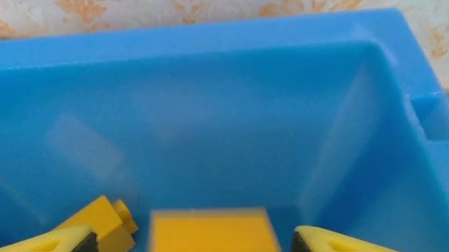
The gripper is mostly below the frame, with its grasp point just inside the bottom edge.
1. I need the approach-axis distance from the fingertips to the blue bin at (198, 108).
3.9 centimeters
